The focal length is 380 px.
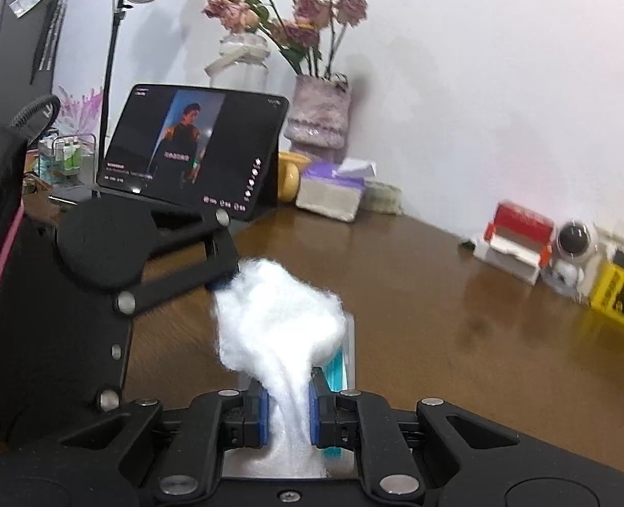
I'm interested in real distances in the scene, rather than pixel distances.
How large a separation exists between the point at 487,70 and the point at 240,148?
0.504m

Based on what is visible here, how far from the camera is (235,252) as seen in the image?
182 millimetres

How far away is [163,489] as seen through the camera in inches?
1.94

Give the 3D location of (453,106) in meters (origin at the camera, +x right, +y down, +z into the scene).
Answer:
(0.286, -0.300, 0.684)

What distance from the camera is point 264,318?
143mm

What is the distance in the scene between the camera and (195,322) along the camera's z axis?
11.23 inches

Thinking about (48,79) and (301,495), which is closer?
(301,495)

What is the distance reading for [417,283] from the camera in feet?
1.459

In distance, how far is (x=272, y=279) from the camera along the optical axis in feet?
0.510

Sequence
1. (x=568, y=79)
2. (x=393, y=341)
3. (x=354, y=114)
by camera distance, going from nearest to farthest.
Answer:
(x=393, y=341) < (x=568, y=79) < (x=354, y=114)

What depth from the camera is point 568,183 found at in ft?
1.884

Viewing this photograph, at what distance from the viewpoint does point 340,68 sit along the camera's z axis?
81.4 cm

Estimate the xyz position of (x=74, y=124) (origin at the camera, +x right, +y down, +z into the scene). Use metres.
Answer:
(-1.340, -0.772, 1.758)

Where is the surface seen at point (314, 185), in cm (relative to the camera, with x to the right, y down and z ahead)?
(0.4, -11.0, 60.5)

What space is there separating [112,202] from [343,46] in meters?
0.818

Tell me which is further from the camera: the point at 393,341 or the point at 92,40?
the point at 92,40

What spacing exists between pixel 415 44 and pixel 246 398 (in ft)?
2.647

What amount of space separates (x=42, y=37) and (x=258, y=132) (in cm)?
269.2

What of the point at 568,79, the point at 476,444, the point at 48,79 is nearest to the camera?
the point at 476,444

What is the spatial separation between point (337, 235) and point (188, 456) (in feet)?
1.611

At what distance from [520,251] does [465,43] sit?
42.9cm

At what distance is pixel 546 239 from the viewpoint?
0.536 metres

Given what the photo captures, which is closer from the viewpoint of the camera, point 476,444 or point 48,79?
point 476,444
